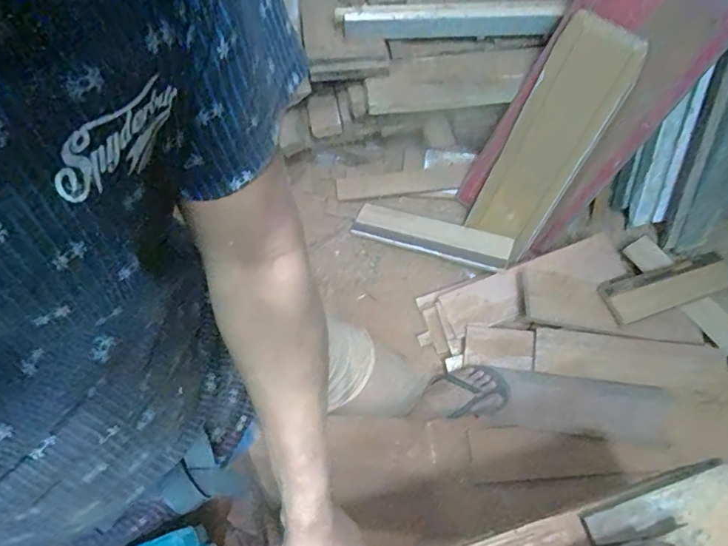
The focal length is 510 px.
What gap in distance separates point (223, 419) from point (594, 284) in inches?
40.68

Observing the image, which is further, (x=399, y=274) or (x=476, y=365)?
(x=399, y=274)

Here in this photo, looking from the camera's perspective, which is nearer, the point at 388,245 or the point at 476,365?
the point at 476,365

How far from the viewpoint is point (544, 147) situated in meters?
1.310

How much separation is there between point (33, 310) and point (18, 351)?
27mm

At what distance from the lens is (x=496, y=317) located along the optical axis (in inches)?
50.32

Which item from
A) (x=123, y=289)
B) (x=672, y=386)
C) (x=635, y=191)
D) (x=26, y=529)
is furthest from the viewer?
(x=635, y=191)

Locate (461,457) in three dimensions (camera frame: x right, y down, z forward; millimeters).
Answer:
(239, 450, 1223)

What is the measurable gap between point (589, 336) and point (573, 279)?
15.3 cm

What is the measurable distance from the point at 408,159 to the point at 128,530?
1265 mm

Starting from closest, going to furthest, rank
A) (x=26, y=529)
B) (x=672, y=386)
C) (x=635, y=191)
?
(x=26, y=529) → (x=672, y=386) → (x=635, y=191)

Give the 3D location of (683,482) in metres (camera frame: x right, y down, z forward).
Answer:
(0.395, 0.259, 0.604)

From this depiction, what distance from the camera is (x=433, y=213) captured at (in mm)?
1527

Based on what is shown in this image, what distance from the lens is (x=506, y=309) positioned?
1277 millimetres

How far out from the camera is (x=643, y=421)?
1.100 m

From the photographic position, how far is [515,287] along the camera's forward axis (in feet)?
4.235

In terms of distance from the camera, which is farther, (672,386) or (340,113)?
(340,113)

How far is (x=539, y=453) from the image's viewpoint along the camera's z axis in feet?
3.866

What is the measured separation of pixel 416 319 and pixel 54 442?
1115mm

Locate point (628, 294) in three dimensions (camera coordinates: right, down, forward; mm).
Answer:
(649, 51, 1204)

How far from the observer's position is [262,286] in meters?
0.393

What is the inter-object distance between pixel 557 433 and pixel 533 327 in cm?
25.5

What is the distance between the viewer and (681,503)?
23.38 inches
